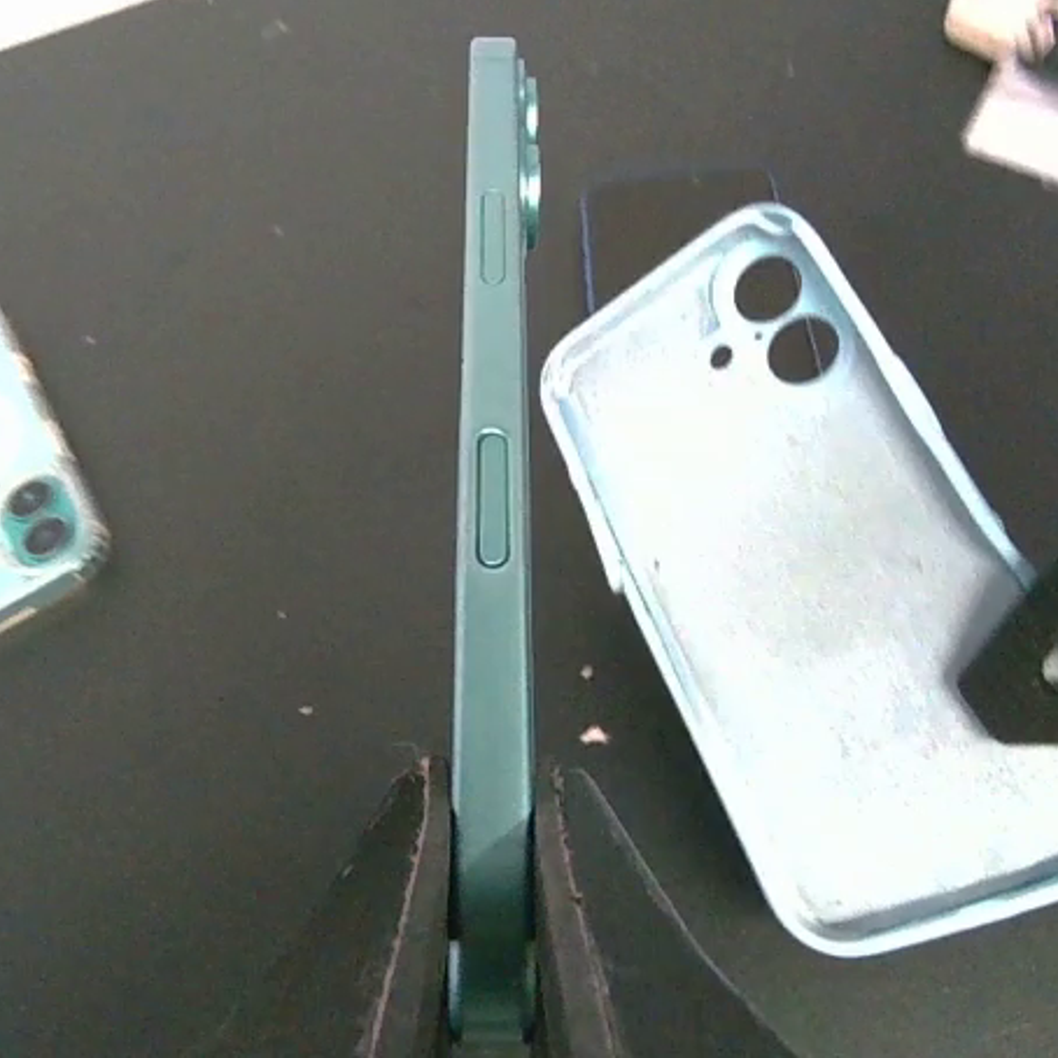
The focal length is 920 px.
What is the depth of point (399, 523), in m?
0.28
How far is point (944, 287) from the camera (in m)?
0.31
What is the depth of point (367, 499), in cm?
29.1
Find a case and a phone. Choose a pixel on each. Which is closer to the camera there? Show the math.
Case: pixel (835, 618), depth: about 19.4 cm
Phone: pixel (490, 408), depth: about 10.0 cm
Depths: 10.0 < 19.4
Closer to the camera: phone
